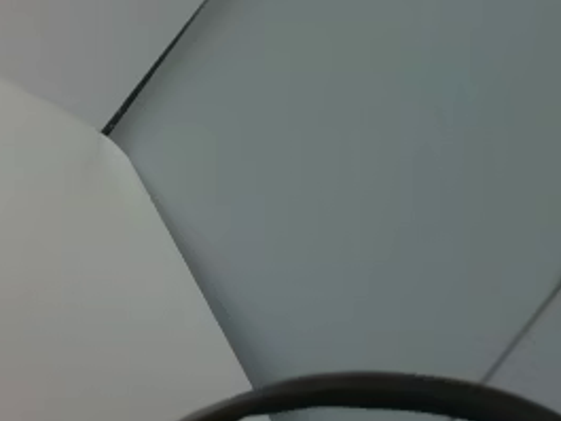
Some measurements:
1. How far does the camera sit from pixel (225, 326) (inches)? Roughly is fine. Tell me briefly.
The camera sees pixel (225, 326) at a depth of 28 in.
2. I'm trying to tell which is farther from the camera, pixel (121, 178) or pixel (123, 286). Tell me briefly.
Ranking pixel (121, 178) and pixel (123, 286) by depth, the farther comes out as pixel (121, 178).
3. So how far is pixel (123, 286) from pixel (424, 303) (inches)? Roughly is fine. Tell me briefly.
The distance separating pixel (123, 286) and pixel (424, 303) is roughly 6 in.
